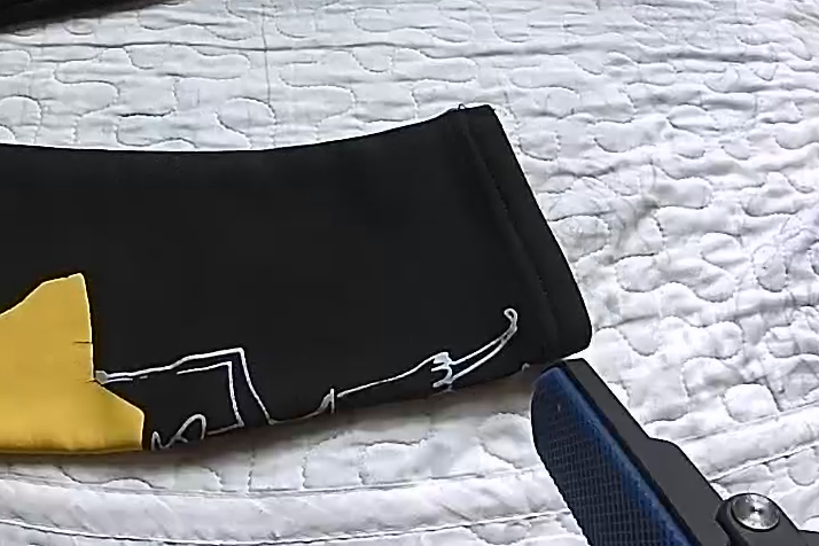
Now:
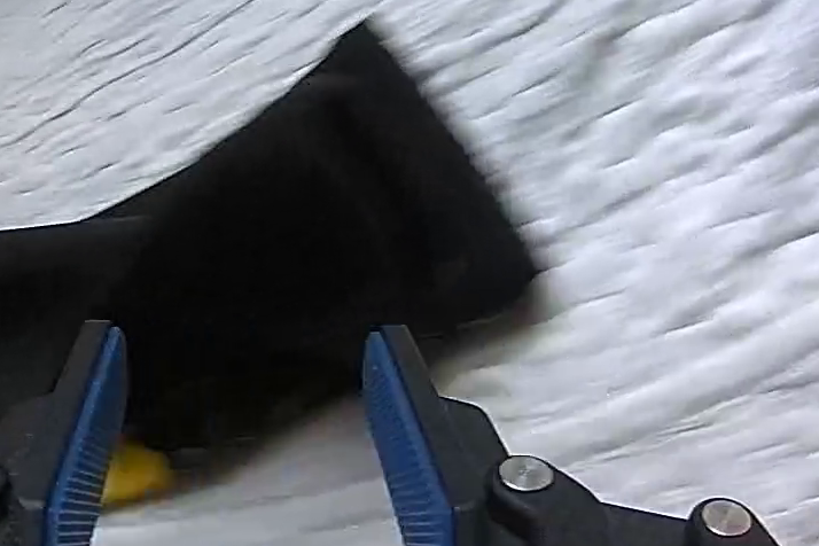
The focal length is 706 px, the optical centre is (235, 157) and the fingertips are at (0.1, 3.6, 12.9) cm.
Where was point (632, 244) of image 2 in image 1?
[639, 352]
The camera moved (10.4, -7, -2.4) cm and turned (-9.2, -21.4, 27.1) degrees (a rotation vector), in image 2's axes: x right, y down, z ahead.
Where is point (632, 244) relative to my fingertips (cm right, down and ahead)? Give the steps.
Match in image 1: (639, 352)
Lens distortion: too large to triangulate
Estimated depth ≈ 16.4 cm
Right of the camera ≈ 10.5 cm
Down from the camera ≈ 2.3 cm
From the fingertips = (right, down, depth) - fingertips = (10.5, 2.3, 16.4) - (0.1, 3.6, 12.9) = (10.4, -1.3, 3.5) cm
Between the fingers? no
